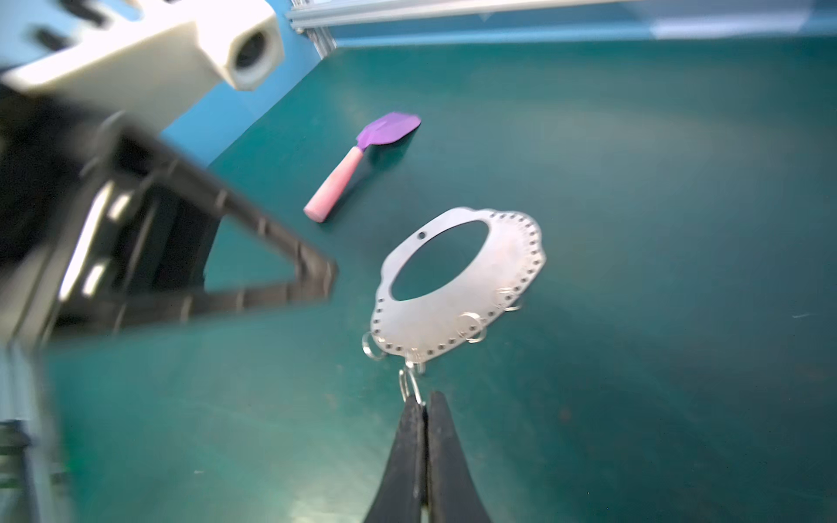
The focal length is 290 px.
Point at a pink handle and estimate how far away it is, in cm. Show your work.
Location: (329, 191)
Endpoints: (310, 218), (361, 150)
Apparent span = √((361 − 310)² + (218 − 150)²) = 85 px
True span ≈ 10.5 cm
Depth = focal length × true span ÷ apparent span = 290 × 10.5 ÷ 85 = 35.8 cm
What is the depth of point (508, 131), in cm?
35.5
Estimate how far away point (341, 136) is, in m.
0.465
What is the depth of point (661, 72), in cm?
33.3
